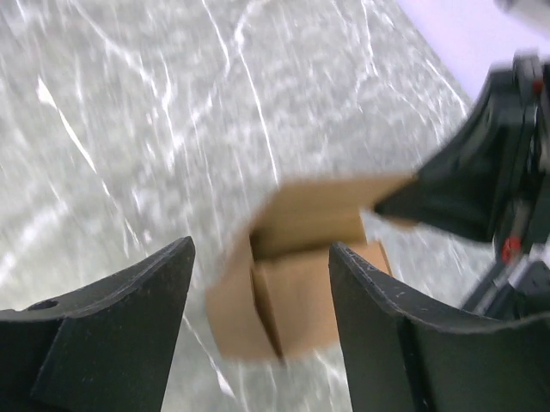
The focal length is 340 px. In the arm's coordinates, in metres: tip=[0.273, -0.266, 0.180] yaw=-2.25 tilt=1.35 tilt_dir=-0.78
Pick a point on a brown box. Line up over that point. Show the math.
Brown box: pixel (270, 309)
Where the gripper would land: (191, 304)
Error right in the picture ≈ 0.030 m
Error up in the picture ≈ -0.016 m
Picture right, in the arm's axes = (cos(yaw), sin(yaw)) = (cos(-2.25), sin(-2.25)) = (-0.628, -0.778)
Picture up, in the arm's axes = (-sin(yaw), cos(yaw)) = (0.778, -0.628)
Move = error right * picture right + error up * picture up = 0.030 * (-0.628, -0.778) + (-0.016) * (0.778, -0.628) = (-0.031, -0.013) m
Goal = tip + move = (0.273, -0.266) + (-0.031, -0.013) = (0.242, -0.279) m
Distance to move = sqrt((-0.031)^2 + (-0.013)^2) = 0.034 m
Already lined up (within 0.02 m)? 0.034 >= 0.02, so no
